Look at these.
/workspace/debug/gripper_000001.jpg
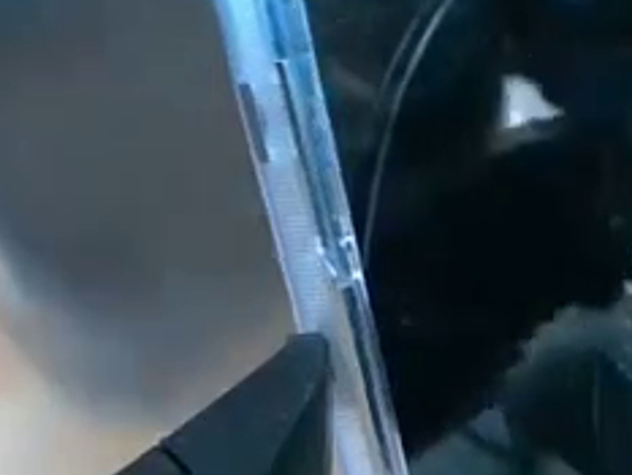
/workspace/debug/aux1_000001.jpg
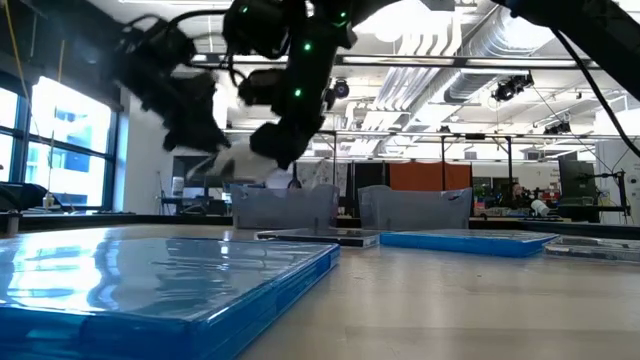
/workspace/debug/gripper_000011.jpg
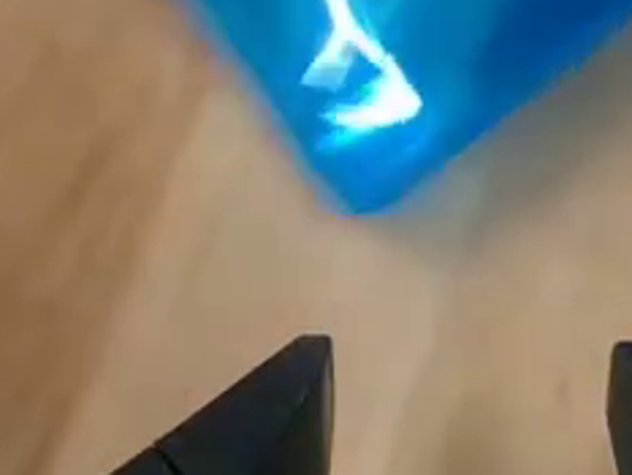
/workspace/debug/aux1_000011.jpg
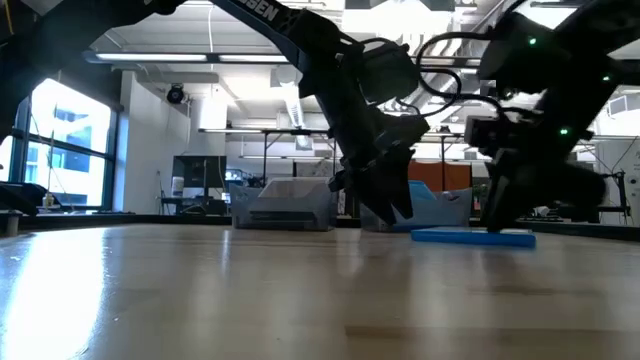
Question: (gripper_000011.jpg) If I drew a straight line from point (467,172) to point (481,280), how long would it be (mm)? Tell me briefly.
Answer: 16 mm

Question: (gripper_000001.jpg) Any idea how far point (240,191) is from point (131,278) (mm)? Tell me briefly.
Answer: 44 mm or so.

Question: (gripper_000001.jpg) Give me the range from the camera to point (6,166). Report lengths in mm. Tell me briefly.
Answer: Maybe 254 mm.

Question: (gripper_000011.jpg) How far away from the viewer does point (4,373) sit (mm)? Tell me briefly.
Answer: 121 mm or so.

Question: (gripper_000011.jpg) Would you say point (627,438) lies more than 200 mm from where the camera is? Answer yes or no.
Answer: No

